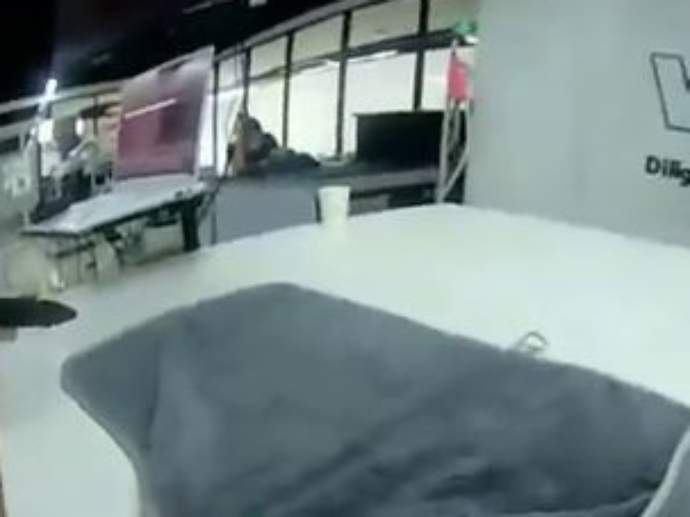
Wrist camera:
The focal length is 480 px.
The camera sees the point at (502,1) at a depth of 2767 mm.
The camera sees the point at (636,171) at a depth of 2418 mm.
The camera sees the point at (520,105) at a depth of 2815 mm.
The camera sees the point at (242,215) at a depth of 2929 mm.
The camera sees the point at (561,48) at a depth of 2582 mm.
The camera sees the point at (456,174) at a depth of 3095 mm.
